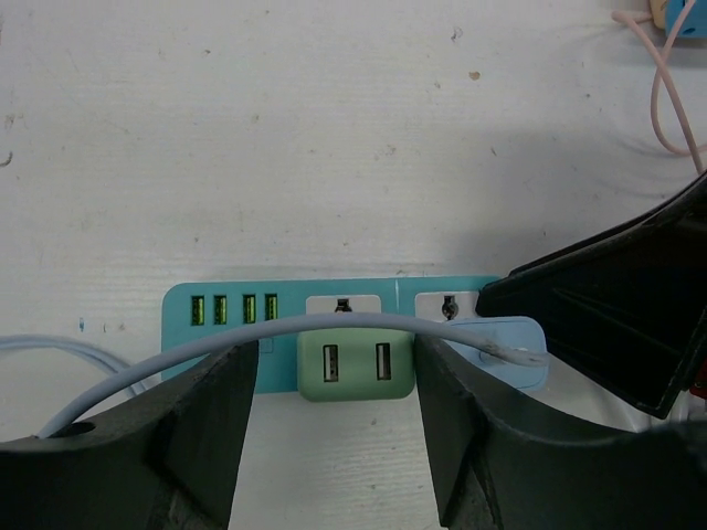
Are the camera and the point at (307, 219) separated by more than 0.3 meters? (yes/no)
No
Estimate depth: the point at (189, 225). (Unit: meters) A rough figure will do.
0.22
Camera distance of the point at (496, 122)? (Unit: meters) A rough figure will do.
0.25
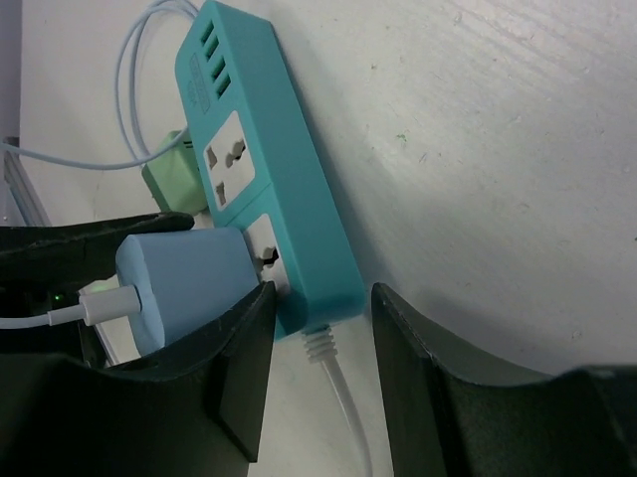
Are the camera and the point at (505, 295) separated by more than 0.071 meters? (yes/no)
Yes
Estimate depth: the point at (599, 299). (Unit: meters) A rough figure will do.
0.12
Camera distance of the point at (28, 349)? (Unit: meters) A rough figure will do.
0.16
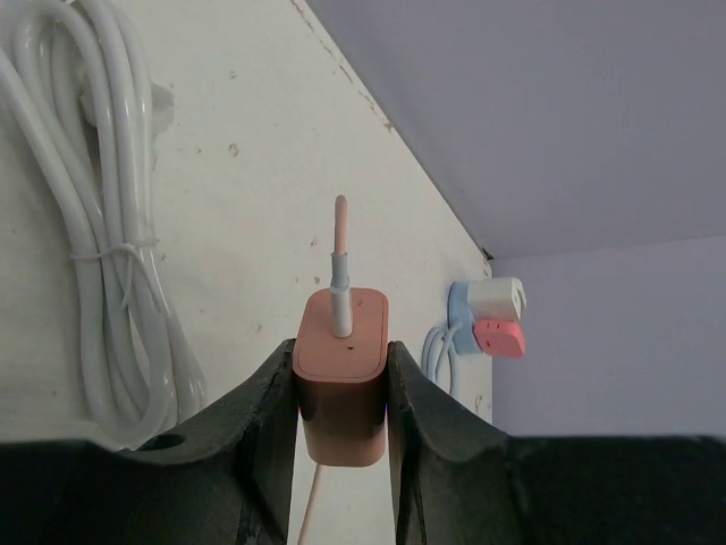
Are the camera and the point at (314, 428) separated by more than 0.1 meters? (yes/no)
Yes
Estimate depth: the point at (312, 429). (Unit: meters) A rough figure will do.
0.14
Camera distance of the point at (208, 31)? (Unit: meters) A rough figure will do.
0.25
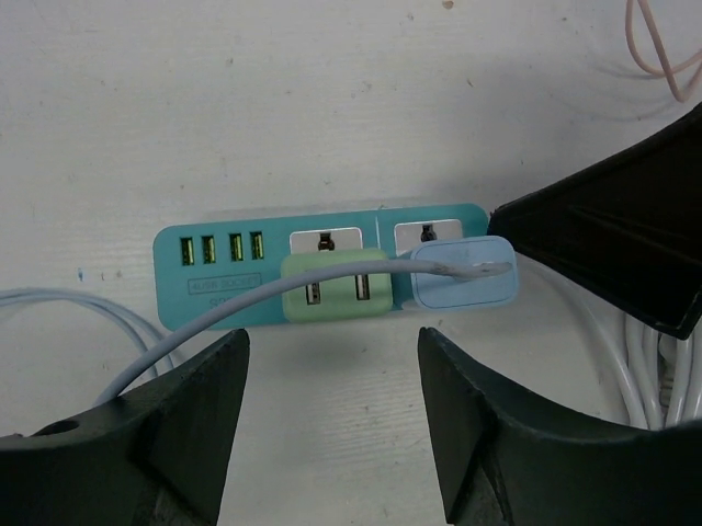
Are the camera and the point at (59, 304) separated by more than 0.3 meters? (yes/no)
No
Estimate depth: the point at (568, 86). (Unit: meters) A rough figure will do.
0.25
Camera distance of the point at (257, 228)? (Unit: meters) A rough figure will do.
0.19
